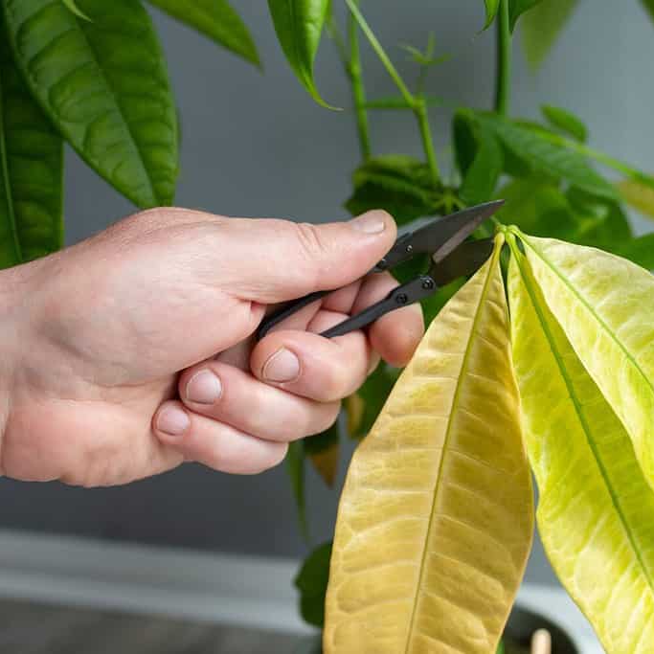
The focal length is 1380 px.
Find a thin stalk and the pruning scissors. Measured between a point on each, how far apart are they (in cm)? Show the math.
Thin stalk: at (358, 89), depth ≈ 60.2 cm
Pruning scissors: at (405, 249), depth ≈ 49.6 cm
Gap in the image plane ≈ 7.9 cm
Depth gap = 60.2 − 49.6 = 10.6 cm
Straight-line distance = √(gap in the image plane² + depth gap²) = √(7.9² + 10.6²) = 13.2 cm
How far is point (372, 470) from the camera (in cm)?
42.1
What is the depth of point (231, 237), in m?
0.488
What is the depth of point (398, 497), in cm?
42.2
